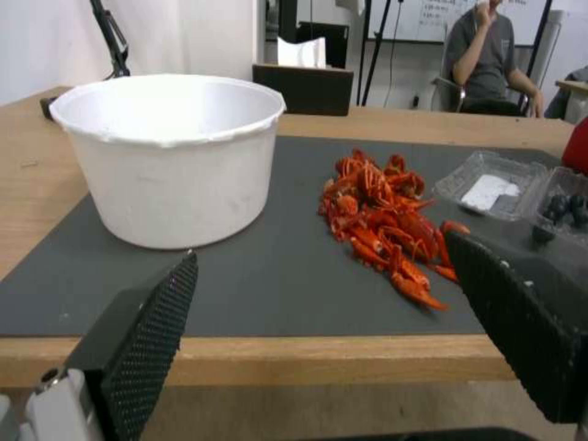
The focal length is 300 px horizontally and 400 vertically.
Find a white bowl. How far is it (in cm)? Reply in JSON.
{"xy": [174, 149], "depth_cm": 23.3}
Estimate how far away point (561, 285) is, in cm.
7.7
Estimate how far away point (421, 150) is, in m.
0.552
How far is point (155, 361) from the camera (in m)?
0.085
